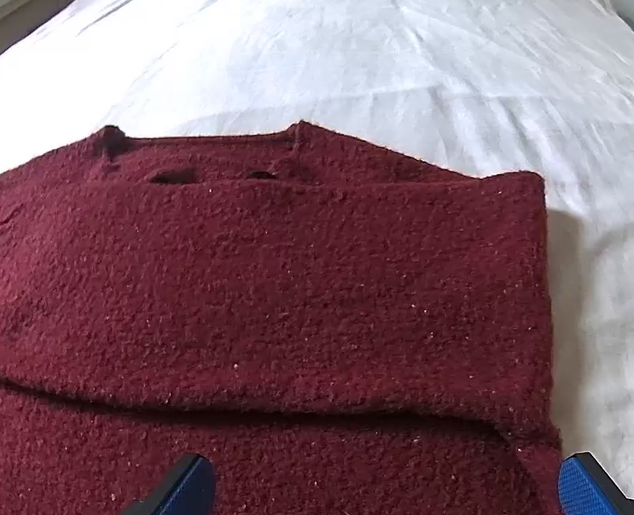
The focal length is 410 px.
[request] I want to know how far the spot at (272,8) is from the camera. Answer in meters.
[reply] 0.60 m
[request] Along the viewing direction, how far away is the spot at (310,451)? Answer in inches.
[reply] 7 in
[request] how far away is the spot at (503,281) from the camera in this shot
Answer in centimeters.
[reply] 22 cm
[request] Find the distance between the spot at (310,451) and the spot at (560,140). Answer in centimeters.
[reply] 36 cm
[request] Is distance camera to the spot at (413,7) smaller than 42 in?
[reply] Yes
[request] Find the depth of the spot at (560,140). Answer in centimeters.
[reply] 35 cm
